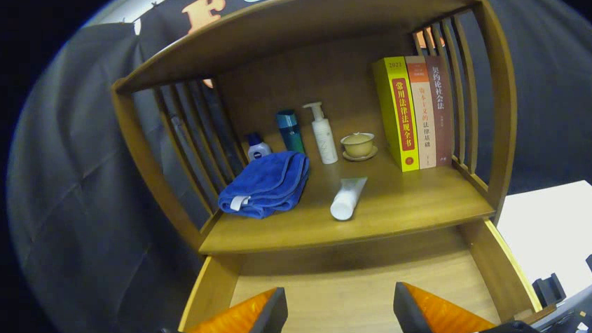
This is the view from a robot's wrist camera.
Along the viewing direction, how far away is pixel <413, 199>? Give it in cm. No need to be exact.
34 cm
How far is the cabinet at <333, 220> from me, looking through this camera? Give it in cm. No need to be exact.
36 cm
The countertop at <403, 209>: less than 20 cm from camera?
No
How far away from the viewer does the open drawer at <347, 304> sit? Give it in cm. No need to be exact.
31 cm
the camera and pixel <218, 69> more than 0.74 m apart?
No
